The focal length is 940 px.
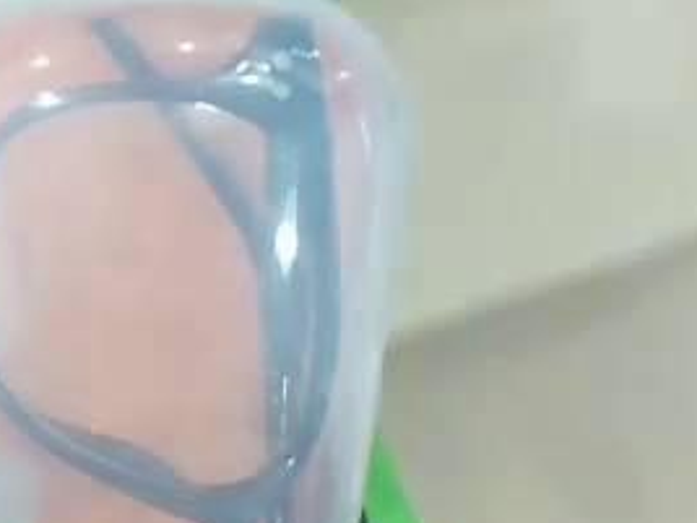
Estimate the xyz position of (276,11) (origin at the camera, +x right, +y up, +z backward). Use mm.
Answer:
(-9, 32, -116)

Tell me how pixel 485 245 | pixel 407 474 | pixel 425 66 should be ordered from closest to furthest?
pixel 425 66
pixel 485 245
pixel 407 474

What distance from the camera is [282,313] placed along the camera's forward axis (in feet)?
0.407

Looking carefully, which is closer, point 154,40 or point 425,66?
point 154,40

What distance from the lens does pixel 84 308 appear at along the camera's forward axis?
0.119 meters

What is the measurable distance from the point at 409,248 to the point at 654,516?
23.9 centimetres

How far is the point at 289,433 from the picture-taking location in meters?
0.128

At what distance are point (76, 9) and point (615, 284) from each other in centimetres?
32.7

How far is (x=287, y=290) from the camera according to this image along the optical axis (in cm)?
12.3

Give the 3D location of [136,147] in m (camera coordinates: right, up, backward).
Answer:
(-0.026, 0.014, -0.115)

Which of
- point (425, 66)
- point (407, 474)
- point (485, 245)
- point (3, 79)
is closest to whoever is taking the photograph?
point (3, 79)

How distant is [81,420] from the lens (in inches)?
4.78

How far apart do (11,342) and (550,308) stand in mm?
309

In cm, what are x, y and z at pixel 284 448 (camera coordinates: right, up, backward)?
(-0.8, -2.6, -12.8)

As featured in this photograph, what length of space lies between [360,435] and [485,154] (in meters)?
0.169

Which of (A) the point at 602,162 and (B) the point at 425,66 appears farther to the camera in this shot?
(A) the point at 602,162

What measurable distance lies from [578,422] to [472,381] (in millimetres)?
60

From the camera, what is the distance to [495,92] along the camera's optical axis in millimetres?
269

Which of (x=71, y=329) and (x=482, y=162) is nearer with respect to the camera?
(x=71, y=329)

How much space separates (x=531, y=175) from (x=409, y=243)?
0.045 m

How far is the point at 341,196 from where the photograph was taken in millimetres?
123

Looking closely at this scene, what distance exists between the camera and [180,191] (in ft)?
0.386

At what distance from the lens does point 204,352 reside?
12.3cm
